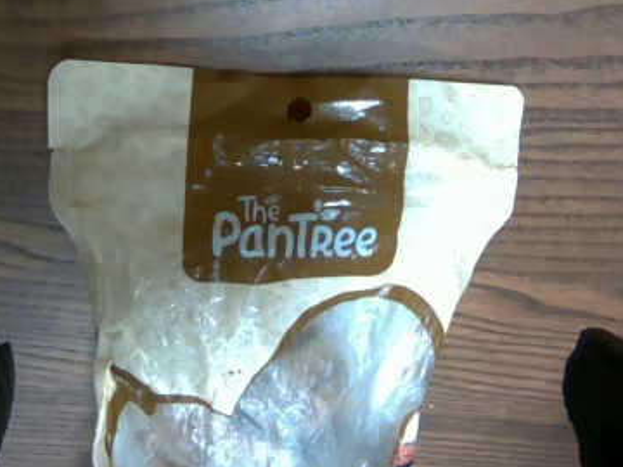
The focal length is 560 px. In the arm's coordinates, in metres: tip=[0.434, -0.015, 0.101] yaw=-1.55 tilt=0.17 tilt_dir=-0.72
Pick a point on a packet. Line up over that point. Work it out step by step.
Packet: at (281, 204)
Where the gripper would land: (237, 186)
Gap right in the picture: about 0.013 m
Gap up in the picture: about -0.006 m
Picture right, in the arm's axes = (cos(yaw), sin(yaw)) = (cos(-1.55), sin(-1.55)) = (0.021, -1.000)
Picture up, in the arm's axes = (-sin(yaw), cos(yaw)) = (1.000, 0.021)
Move = gap right * picture right + gap up * picture up = 0.013 * (0.021, -1.000) + (-0.006) * (1.000, 0.021) = (-0.006, -0.013) m
New position = tip + move = (0.434, -0.015) + (-0.006, -0.013) = (0.428, -0.028) m
Length of the move = sqrt((-0.006)^2 + (-0.013)^2) = 0.014 m
Lined up to begin with (within 0.02 m)? 0.014 < 0.02, so yes
